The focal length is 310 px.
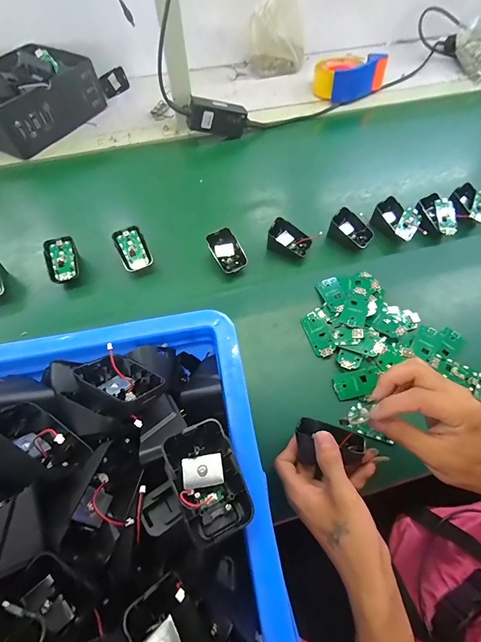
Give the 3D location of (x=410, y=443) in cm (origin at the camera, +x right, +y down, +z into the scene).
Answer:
(15.3, 11.1, 27.6)

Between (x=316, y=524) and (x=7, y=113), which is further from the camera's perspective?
(x=7, y=113)

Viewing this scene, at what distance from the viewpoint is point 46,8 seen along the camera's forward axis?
2.173ft

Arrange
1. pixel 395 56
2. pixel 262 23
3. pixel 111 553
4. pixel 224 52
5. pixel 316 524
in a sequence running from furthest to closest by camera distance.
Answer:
pixel 395 56 > pixel 224 52 > pixel 262 23 > pixel 316 524 > pixel 111 553

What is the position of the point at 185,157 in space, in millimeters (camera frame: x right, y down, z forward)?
(-121, -363, 679)

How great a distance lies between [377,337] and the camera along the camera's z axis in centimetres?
40.0

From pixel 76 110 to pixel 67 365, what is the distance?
64.9 cm

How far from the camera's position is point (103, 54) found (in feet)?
2.388

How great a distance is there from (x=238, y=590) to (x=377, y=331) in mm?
319

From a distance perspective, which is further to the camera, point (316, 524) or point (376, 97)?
point (376, 97)

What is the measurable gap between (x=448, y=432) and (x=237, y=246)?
35.4 centimetres

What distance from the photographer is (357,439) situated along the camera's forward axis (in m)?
0.330

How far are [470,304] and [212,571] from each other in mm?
490

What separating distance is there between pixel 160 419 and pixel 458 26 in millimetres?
1168

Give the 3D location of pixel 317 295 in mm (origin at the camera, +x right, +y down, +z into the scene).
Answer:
(115, -38, 457)

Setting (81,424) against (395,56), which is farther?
(395,56)

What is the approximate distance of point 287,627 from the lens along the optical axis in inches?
7.42

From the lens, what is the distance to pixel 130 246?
1.556 feet

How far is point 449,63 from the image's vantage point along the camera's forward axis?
793 mm

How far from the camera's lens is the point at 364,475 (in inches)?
12.33

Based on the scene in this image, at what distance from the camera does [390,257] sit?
510mm

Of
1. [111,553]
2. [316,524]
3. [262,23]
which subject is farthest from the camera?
[262,23]

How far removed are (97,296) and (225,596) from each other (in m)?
0.432
